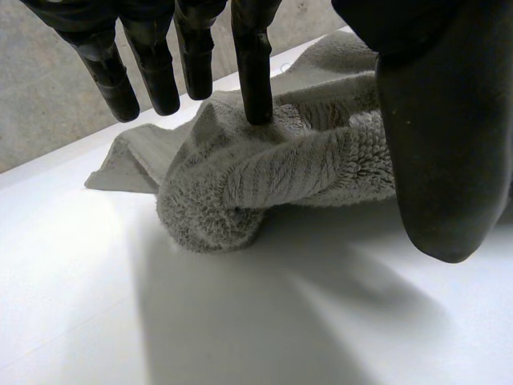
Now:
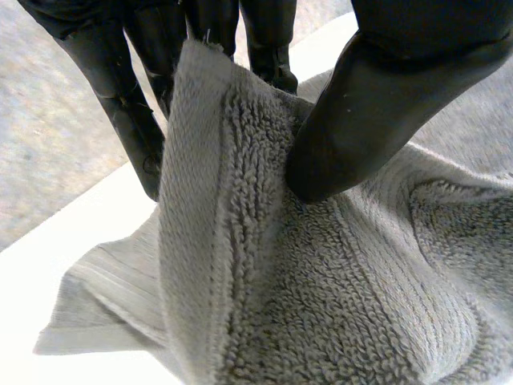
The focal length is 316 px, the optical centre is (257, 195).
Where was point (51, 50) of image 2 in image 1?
out of view
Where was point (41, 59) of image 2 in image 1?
out of view
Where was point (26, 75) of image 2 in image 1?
out of view
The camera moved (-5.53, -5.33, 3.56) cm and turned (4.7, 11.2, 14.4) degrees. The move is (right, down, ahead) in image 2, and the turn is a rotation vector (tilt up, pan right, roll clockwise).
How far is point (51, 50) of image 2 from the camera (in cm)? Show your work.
In image 1: out of view, so can't triangulate
Depth by eye: about 49.7 cm
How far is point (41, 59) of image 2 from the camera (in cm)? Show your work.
In image 1: out of view, so can't triangulate
Depth by eye: about 49.0 cm
